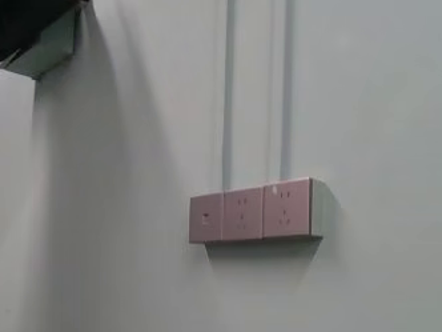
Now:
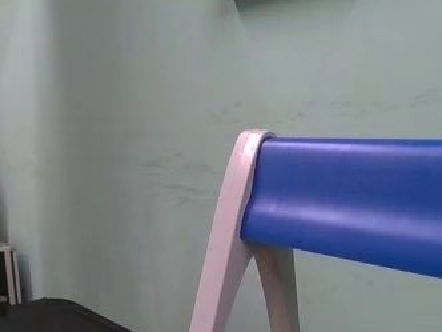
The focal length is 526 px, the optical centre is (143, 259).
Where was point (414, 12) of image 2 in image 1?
[350, 295]
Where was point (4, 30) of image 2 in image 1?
[4, 223]
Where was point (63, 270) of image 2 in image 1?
out of view
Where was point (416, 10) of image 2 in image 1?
[351, 293]
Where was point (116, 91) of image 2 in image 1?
[98, 300]
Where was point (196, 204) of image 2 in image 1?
out of view
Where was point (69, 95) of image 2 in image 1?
[55, 293]
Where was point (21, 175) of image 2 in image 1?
out of view
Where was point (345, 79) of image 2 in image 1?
out of view
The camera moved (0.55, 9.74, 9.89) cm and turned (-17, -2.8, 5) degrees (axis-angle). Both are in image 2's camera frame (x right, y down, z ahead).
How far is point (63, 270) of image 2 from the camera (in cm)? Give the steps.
Same point in image 1: out of view, so can't triangulate
Depth by eye ≈ 154.7 cm
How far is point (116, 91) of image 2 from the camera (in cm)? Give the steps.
Same point in image 1: (98, 300)
Lens distortion: small
Without the rotation = (98, 300) rotated by (17, 2.8, -5) degrees = (120, 145)
Disparity in y = 145 − 91 = 54 px
Pixels from centre = 145 − 259 = -114 px
Depth = (focal length × move down − pixels from centre × move ahead) / disparity = (526 × 9.74 − (-114) × 9.89) / 54 = (5123.24 − (-1127.46)) / 54 = 6250.7 / 54 = 115.8 cm
